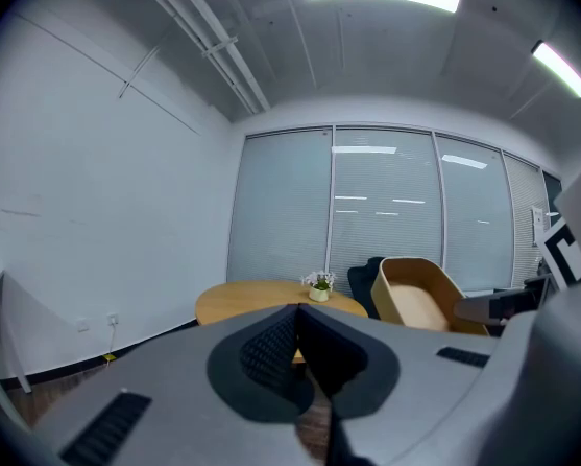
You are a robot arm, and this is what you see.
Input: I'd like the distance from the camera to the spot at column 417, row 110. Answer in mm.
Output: 753 millimeters
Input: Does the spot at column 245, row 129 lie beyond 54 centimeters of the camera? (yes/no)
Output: yes
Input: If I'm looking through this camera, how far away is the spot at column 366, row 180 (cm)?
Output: 88.6 centimeters
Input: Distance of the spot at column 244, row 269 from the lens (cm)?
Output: 112.1 centimeters
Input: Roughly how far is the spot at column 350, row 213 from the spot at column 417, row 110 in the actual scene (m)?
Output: 0.933 meters
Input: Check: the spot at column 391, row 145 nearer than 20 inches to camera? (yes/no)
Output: no
